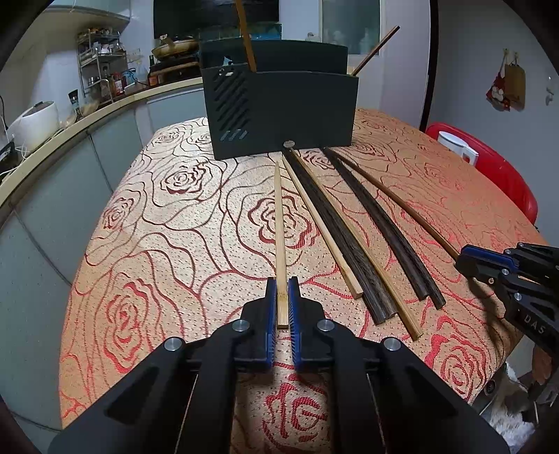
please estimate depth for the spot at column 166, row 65 ~79.9 cm
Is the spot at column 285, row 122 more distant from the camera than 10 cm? Yes
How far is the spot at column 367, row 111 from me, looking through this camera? ~52.6 cm
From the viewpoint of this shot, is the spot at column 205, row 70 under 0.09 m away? No
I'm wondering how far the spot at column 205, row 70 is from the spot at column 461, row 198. ~36.2 cm
